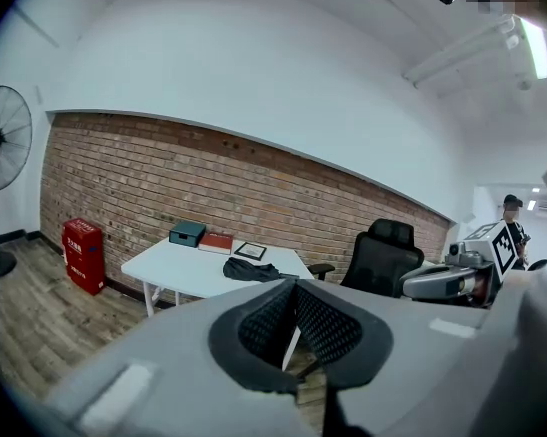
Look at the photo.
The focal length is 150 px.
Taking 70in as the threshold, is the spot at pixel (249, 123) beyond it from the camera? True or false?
false

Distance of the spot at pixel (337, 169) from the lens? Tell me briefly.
Roughly 42.8in from the viewpoint.

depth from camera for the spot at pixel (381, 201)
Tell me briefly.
Somewhere near 47.2in.

